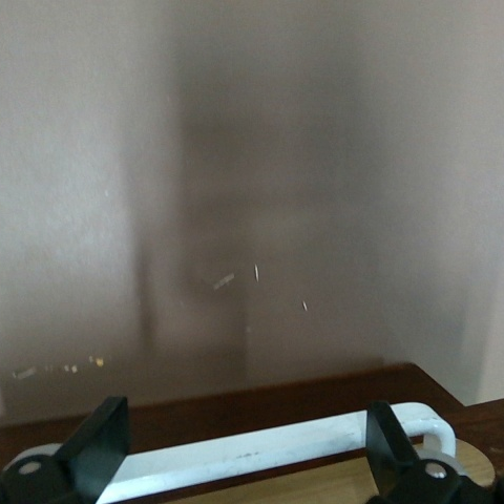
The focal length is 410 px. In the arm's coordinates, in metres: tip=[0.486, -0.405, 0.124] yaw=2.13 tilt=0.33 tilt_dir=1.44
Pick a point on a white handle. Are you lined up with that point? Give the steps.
White handle: at (281, 453)
Where the gripper would land: (210, 293)
Gap right in the picture ≈ 0.011 m
Gap up in the picture ≈ -0.015 m
Picture right, in the arm's axes = (cos(yaw), sin(yaw)) = (cos(2.13), sin(2.13)) = (-0.531, 0.848)
Picture up, in the arm's axes = (-sin(yaw), cos(yaw)) = (-0.848, -0.531)
Move = gap right · picture right + gap up · picture up = 0.011 · (-0.531, 0.848) + (-0.015) · (-0.848, -0.531) = (0.007, 0.017) m
New position = tip + move = (0.486, -0.405) + (0.007, 0.017) = (0.493, -0.388) m
Distance to move = √(0.007² + 0.017²) = 0.018 m
Lined up (within 0.02 m)? 0.018 < 0.02, so yes
